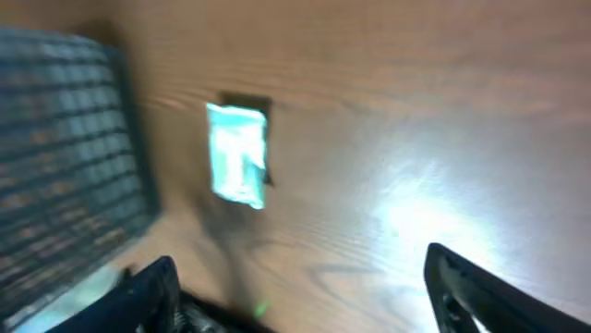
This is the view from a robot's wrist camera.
The pale teal packet at <236, 123> lies ahead of the gripper tips, along the gripper axis, by 27 centimetres.
The off-center distance of the pale teal packet at <236, 123> from the gripper centerline is 7 centimetres left.
